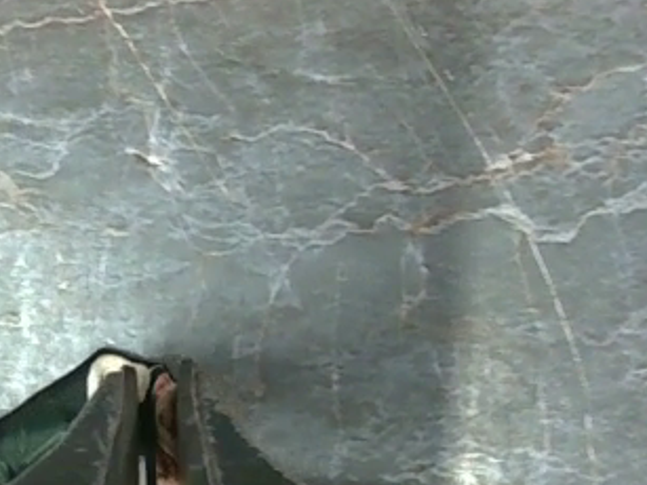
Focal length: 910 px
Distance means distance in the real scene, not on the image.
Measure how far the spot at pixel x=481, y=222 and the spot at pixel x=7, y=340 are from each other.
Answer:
Roughly 82mm in a straight line.
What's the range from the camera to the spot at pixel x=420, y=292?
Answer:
Somewhere near 150mm.
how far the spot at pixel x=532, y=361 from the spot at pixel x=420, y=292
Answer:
Around 20mm, point to point.
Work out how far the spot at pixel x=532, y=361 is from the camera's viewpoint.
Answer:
It's about 149mm away.
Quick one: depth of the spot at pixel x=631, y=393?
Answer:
The camera is 149mm from the spot at pixel x=631, y=393.
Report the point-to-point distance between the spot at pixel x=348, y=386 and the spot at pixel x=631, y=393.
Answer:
Roughly 43mm in a straight line.
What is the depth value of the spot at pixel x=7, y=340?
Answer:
Maybe 152mm.
